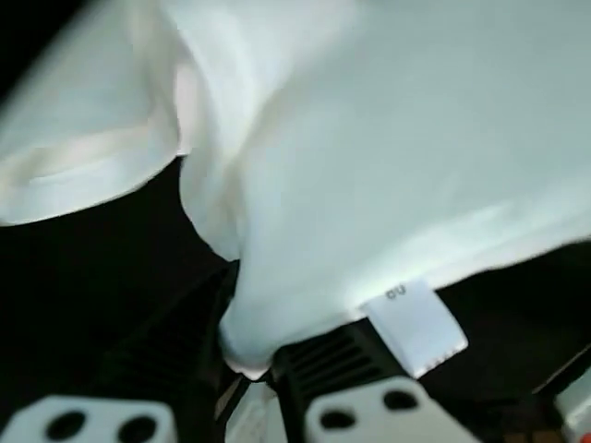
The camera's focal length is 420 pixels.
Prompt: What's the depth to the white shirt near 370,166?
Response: 137 mm

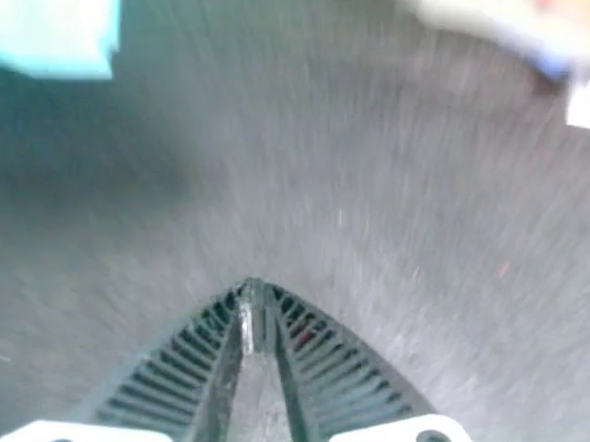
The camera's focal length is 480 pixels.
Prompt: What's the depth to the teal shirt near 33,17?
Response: 165 mm

